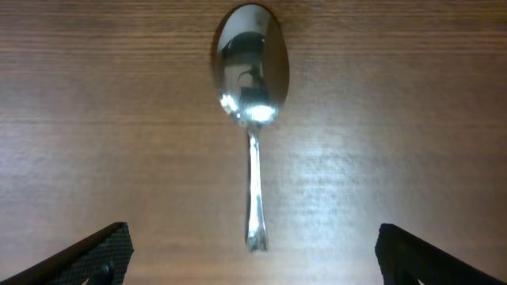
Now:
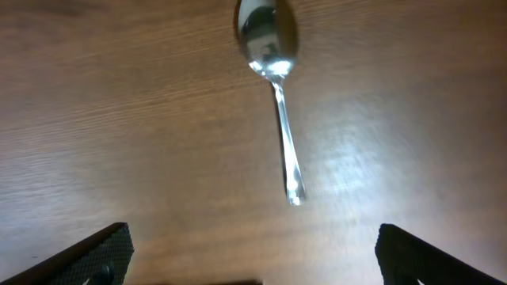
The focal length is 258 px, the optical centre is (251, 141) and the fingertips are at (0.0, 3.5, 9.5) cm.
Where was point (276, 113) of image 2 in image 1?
[247, 160]
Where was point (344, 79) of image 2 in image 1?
[331, 137]
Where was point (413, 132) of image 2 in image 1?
[394, 202]
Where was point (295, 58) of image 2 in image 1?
[282, 105]
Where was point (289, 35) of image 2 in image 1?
[278, 78]
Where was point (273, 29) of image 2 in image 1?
[260, 60]
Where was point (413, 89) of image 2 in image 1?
[407, 159]
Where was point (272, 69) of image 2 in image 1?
[251, 113]
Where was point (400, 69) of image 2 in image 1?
[395, 137]
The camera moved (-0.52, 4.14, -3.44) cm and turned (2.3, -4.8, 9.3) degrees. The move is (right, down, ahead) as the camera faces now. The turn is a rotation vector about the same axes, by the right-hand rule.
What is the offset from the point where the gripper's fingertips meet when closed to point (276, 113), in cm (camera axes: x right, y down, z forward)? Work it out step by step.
Match in image 1: (247, 160)
Lens distortion: small
Without the rotation = (247, 160) rotated by (-2.3, 4.8, -9.3) degrees = (273, 169)
Disparity in y = 169 − 113 = 56 px
Pixels from centre = 169 − 141 = 28 px
Depth = (focal length × move down − pixels from centre × move ahead) ÷ disparity = (258 × 4.14 − 28 × (-3.44)) ÷ 56 = (1068.12 − (-96.32)) ÷ 56 = 1164.44 ÷ 56 = 20.8 cm
Right of the camera = (x − centre x) × depth ÷ focal length = (276 − 251) × 20.8 ÷ 258 = 2.0 cm
Down from the camera = (y − centre y) × depth ÷ focal length = (113 − 141) × 20.8 ÷ 258 = -2.3 cm
From the fingertips = (right, down, depth) − fingertips = (2.0, -2.3, 20.8) − (0.0, 3.5, 9.5) = (2.0, -5.8, 11.3) cm
Between the fingers? no
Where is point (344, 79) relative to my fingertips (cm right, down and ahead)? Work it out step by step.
Match in image 1: (331, 137)
Lens distortion: small
Without the rotation = (331, 137) rotated by (-2.3, 4.8, -9.3) degrees = (354, 132)
Disparity in y = 132 − 79 = 53 px
Pixels from centre = 132 − 141 = -9 px
Depth = (focal length × move down − pixels from centre × move ahead) ÷ disparity = (258 × 4.14 − (-9) × (-3.44)) ÷ 53 = (1068.12 − 30.96) ÷ 53 = 1037.16 ÷ 53 = 19.6 cm
Right of the camera = (x − centre x) × depth ÷ focal length = (344 − 251) × 19.6 ÷ 258 = 7.1 cm
Down from the camera = (y − centre y) × depth ÷ focal length = (79 − 141) × 19.6 ÷ 258 = -4.7 cm
From the fingertips = (right, down, depth) − fingertips = (7.1, -4.7, 19.6) − (0.0, 3.5, 9.5) = (7.1, -8.2, 10.1) cm
Between the fingers? no
